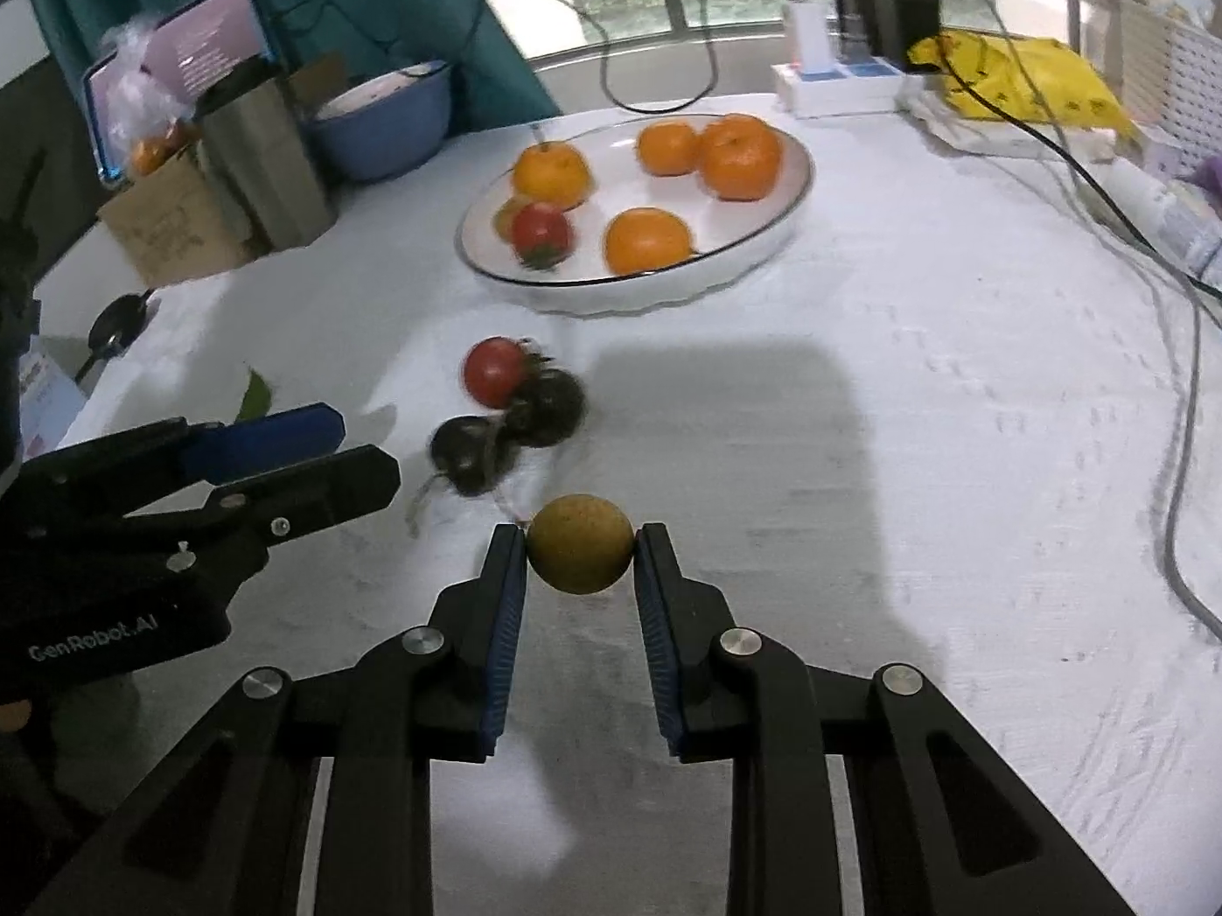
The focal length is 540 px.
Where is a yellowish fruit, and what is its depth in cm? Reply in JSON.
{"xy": [577, 538], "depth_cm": 11.4}
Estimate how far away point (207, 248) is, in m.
0.414
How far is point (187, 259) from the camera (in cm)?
43.8
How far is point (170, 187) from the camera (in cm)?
35.9
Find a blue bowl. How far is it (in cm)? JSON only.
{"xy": [388, 123], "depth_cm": 39.5}
